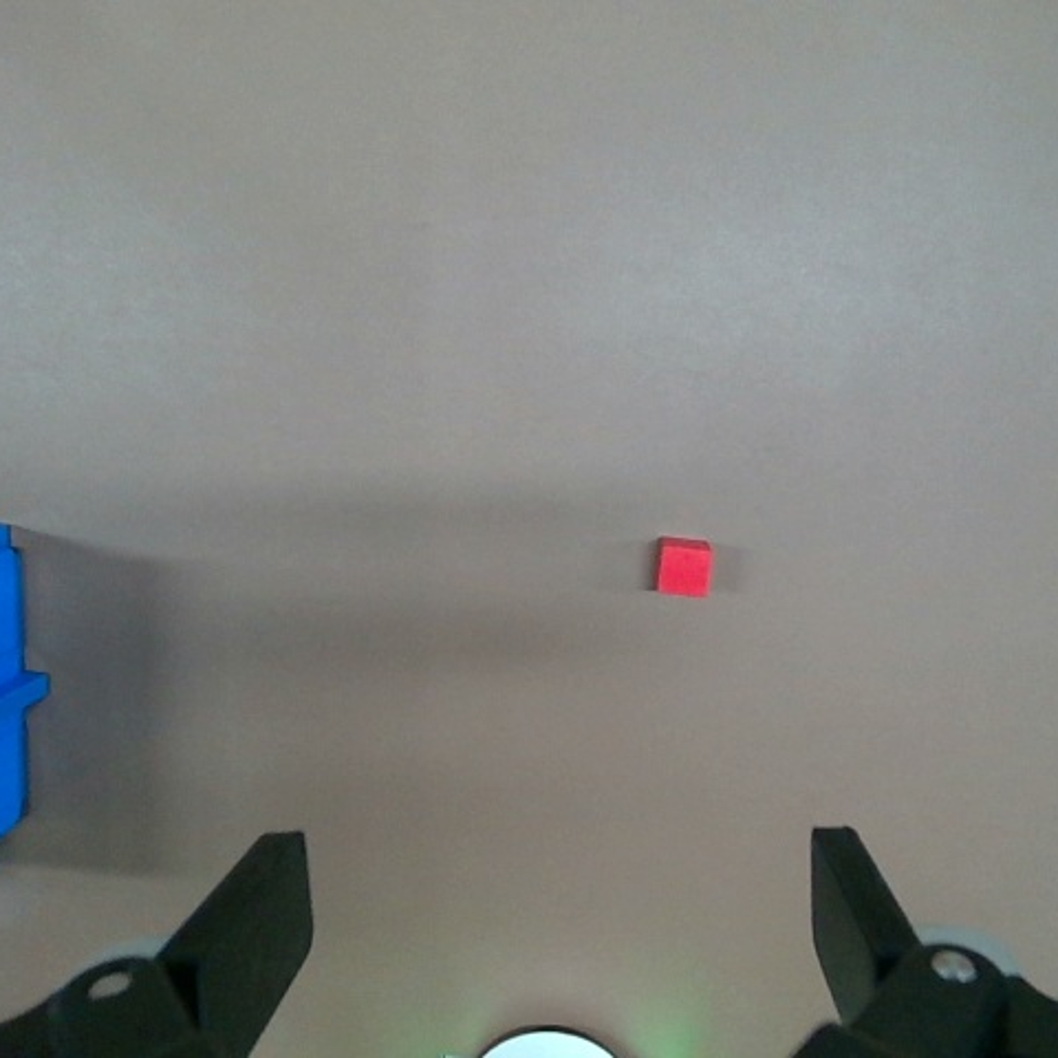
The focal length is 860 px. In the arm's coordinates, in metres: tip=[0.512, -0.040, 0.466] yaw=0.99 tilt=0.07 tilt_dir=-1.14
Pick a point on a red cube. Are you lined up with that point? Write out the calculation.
Red cube: at (684, 560)
Where the gripper would land: (619, 502)
Gap right in the picture ≈ 0.046 m
Gap up in the picture ≈ -0.037 m
Picture right, in the arm's axes = (cos(yaw), sin(yaw)) = (cos(0.99), sin(0.99)) = (0.549, 0.836)
Picture up, in the arm's axes = (-sin(yaw), cos(yaw)) = (-0.836, 0.549)
Move = gap right * picture right + gap up * picture up = 0.046 * (0.549, 0.836) + (-0.037) * (-0.836, 0.549) = (0.056, 0.018) m
Target = tip + move = (0.512, -0.040) + (0.056, 0.018) = (0.568, -0.022) m
Distance to move = sqrt(0.056^2 + 0.018^2) = 0.059 m
Lined up (within 0.02 m)? 0.059 >= 0.02, so no
